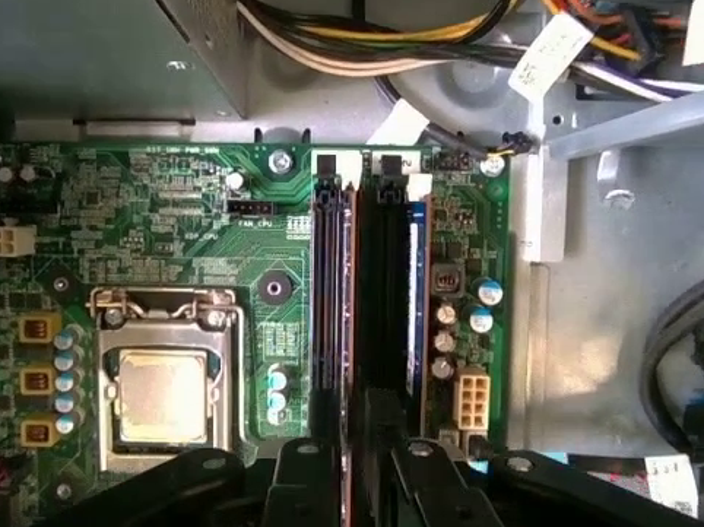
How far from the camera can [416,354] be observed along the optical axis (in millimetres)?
181

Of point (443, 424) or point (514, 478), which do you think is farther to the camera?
point (443, 424)

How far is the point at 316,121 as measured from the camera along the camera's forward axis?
20.5 centimetres

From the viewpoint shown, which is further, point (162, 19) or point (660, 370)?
point (660, 370)

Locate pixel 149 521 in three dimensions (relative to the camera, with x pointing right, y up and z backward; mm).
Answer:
(-32, -40, -88)

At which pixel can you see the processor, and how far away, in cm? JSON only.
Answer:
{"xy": [164, 399], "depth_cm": 19.5}

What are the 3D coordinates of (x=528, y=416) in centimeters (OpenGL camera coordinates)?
(6.6, -5.8, -22.4)

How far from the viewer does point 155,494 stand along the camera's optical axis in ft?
0.31

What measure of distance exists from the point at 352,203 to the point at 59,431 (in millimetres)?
129

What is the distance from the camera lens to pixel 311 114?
8.06 inches

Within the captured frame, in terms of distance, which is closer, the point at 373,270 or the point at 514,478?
the point at 514,478

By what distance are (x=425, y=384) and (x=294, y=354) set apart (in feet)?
0.15

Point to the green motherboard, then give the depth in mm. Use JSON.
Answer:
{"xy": [177, 210], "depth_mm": 195}

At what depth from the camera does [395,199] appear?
0.603ft

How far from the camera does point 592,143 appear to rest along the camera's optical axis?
0.17 m

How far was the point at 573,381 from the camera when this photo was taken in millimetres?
226

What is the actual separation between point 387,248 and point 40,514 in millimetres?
157

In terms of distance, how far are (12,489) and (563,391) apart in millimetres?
206

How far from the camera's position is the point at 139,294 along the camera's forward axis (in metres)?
0.20
